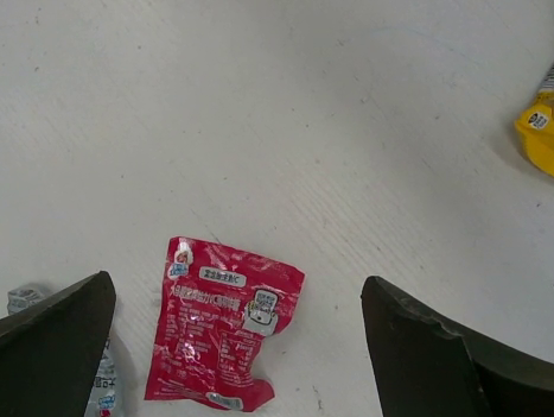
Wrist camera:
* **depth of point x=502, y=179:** 0.295 m
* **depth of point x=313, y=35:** 0.308 m
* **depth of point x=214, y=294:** 0.284 m
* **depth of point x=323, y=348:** 0.288 m
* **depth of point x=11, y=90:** 0.311 m
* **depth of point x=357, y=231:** 0.294 m
